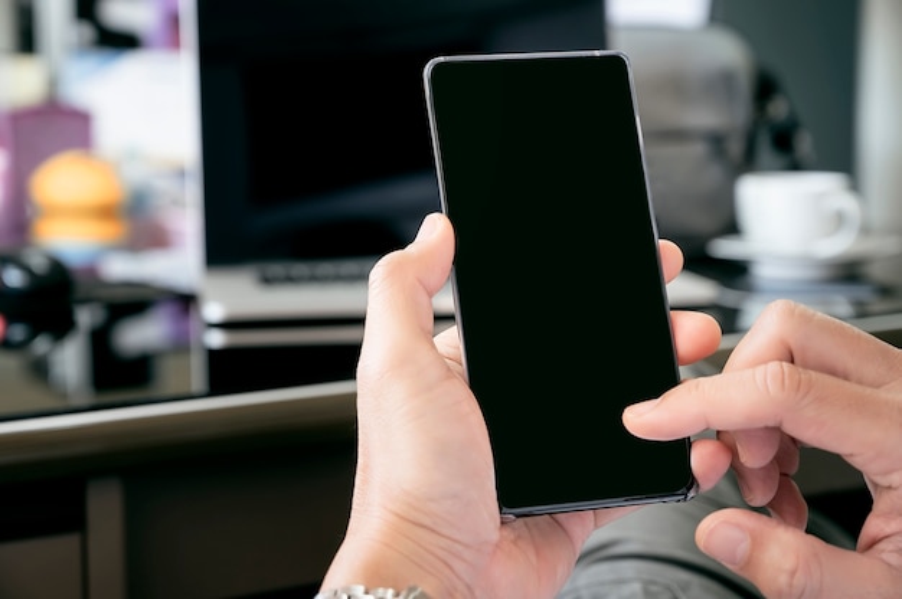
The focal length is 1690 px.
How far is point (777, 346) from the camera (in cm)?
72.9
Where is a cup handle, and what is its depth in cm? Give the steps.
Pixel: (845, 226)
Endpoints: (829, 257), (853, 192)
Size in pixels = √((853 − 829)² + (257 − 192)²) = 69 px
Physical size ≈ 4.5 cm
Depth = focal length × physical size / size in pixels = 1690 × 4.5 / 69 = 110.2 cm
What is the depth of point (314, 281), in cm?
104.9
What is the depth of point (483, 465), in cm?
72.9
